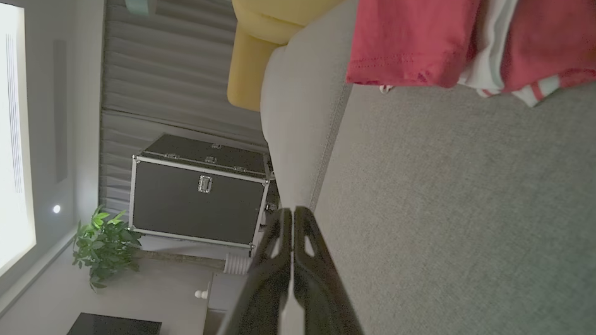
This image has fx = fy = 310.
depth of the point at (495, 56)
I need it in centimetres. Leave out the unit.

14

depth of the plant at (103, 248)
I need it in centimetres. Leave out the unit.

300

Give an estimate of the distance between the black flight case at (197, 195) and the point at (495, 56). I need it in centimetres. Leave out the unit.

279

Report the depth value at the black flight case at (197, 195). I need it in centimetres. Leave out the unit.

274

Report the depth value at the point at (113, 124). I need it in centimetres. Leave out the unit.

358

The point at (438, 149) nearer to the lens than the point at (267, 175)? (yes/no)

Yes.

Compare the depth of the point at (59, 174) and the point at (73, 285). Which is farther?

point at (59, 174)

